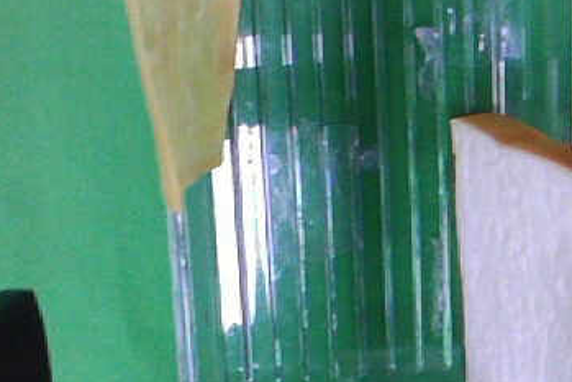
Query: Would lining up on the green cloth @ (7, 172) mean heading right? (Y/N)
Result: N.
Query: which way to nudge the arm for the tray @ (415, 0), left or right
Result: Right, I think.
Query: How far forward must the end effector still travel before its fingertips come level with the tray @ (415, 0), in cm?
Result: Close to 19.0 centimetres.
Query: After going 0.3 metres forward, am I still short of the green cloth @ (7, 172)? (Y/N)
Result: N.
